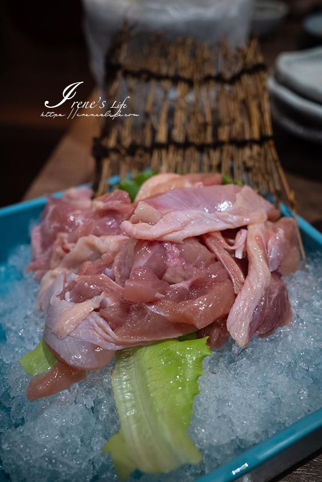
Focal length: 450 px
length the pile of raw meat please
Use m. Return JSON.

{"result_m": 0.146}

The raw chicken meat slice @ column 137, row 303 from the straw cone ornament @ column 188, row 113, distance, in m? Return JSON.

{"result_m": 0.233}

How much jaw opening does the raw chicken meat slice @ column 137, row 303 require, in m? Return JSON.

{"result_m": 0.050}

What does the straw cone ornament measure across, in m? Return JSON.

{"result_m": 0.154}

